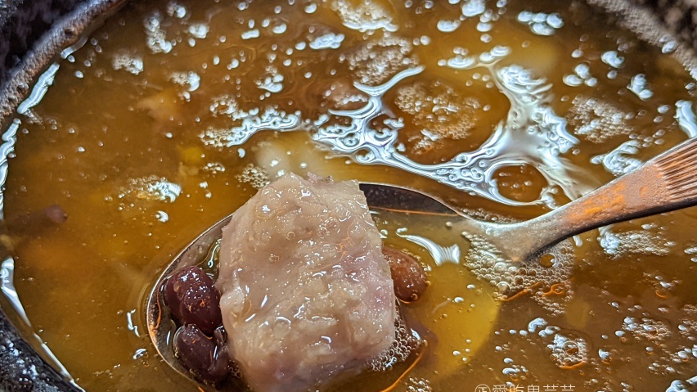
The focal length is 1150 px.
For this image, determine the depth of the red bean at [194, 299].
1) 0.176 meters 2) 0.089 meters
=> 1
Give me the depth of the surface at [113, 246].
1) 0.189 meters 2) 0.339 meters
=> 1
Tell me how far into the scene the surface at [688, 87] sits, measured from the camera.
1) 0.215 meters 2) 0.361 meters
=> 1
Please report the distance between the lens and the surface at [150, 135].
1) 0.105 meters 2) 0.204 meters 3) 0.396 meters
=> 2
